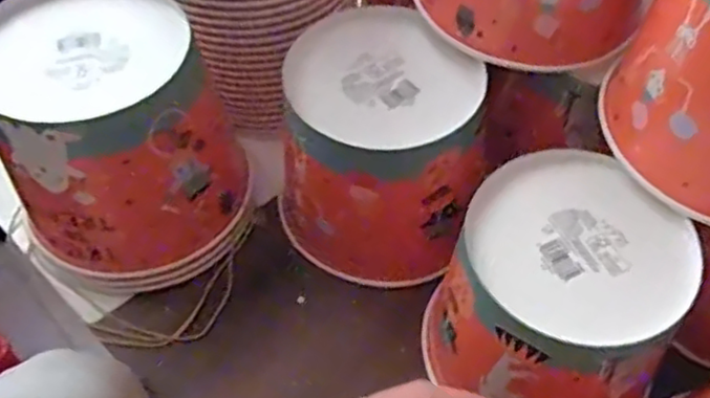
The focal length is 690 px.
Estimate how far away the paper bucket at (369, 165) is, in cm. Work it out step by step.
Endpoints: (382, 6), (382, 289)
True size ≈ 19.8 cm
Size in the image = 289 − 6 = 283 px
Depth = focal length × true size ÷ size in the image = 690 × 19.8 ÷ 283 = 48.3 cm
